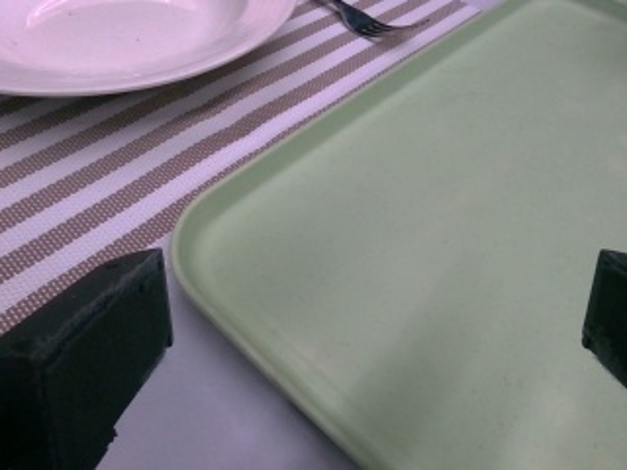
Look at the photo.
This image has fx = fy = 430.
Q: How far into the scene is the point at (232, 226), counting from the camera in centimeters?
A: 18.1
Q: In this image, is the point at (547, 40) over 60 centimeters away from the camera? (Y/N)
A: N.
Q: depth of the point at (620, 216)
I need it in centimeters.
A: 19.5
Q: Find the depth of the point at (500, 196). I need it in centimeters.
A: 19.8
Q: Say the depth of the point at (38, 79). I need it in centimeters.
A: 18.3
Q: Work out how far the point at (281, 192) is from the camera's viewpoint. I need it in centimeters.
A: 19.3
